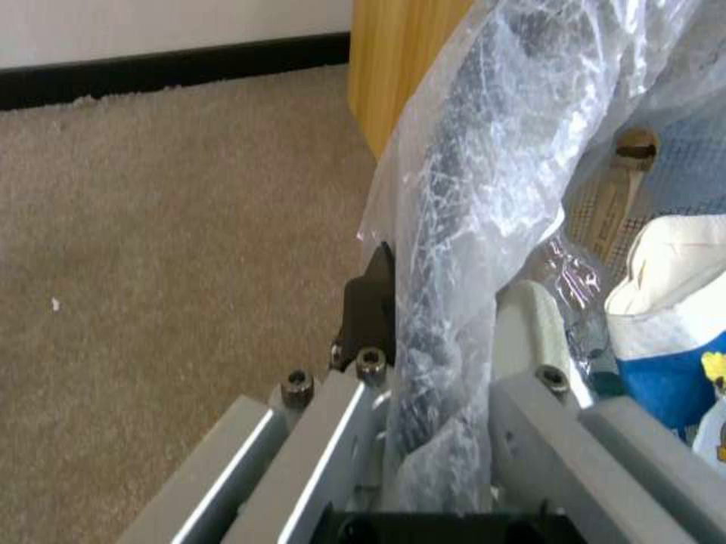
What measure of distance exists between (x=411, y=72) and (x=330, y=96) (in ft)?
0.888

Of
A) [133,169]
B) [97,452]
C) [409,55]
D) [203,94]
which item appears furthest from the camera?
[203,94]

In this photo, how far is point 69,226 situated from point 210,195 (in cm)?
17.7

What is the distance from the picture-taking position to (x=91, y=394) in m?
0.369

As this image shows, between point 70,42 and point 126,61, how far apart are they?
7.4 centimetres

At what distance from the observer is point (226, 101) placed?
666mm

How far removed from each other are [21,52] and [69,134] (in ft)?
0.347

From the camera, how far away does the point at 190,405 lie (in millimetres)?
374

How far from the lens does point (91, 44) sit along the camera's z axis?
23.21 inches

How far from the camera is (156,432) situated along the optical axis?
0.356m

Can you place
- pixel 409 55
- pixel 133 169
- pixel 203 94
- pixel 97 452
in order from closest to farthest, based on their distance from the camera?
1. pixel 97 452
2. pixel 409 55
3. pixel 133 169
4. pixel 203 94

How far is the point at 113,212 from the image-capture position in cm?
50.3

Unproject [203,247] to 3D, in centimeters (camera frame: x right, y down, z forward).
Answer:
(-20.9, -2.4, 48.6)

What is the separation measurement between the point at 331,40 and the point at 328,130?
175mm

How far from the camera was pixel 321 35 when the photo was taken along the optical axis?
0.724 m

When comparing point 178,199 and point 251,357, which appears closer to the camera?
point 251,357

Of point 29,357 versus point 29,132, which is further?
point 29,132

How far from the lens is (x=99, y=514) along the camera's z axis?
1.035 feet

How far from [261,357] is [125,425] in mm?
135

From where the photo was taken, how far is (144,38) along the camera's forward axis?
2.015 ft

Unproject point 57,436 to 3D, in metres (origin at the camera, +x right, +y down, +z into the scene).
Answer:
(-0.287, 0.116, 0.345)

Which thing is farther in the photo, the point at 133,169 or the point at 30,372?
the point at 133,169

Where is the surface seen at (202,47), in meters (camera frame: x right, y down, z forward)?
(-0.287, -0.300, 0.657)
